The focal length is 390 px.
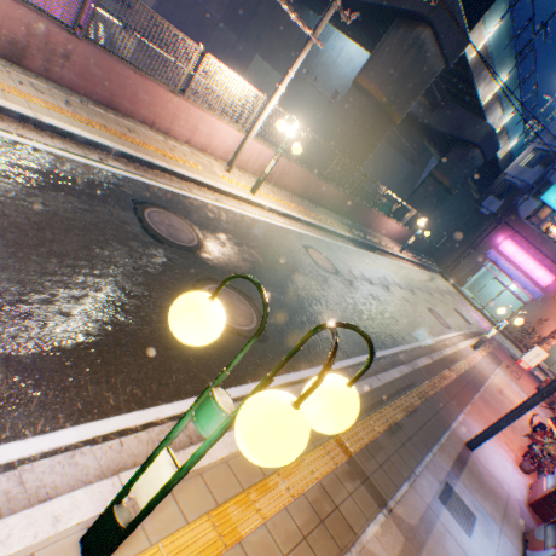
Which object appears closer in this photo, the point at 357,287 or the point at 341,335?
the point at 341,335

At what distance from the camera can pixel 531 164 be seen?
1212 inches

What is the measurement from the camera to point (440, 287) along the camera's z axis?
25.3 meters

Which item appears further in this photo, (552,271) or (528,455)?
(552,271)

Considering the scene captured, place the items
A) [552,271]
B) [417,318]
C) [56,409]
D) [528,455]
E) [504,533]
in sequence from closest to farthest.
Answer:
[56,409], [504,533], [528,455], [417,318], [552,271]

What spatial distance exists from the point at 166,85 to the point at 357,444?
9161mm

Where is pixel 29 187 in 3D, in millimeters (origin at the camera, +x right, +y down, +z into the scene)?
(-3393, -1190, 5696)

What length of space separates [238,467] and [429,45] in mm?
18698

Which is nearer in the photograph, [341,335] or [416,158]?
[341,335]

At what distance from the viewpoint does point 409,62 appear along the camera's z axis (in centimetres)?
1686

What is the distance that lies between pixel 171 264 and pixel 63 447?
3638 millimetres

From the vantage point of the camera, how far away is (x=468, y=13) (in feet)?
55.3

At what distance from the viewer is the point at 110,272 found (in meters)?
5.30

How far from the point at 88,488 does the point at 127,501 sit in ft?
0.97

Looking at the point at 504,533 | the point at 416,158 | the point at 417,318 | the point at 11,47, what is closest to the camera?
the point at 504,533

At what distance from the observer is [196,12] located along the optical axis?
67.2ft

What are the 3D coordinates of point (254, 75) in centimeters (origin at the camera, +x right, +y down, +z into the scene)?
(-131, -1193, 2469)

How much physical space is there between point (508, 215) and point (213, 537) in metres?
32.6

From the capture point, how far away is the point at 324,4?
20.0m

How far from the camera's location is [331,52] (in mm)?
26815

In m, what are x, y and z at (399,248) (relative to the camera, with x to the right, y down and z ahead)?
(7.90, -1.79, 24.87)

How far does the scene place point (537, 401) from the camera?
22.6 ft

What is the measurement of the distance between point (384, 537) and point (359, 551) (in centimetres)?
55
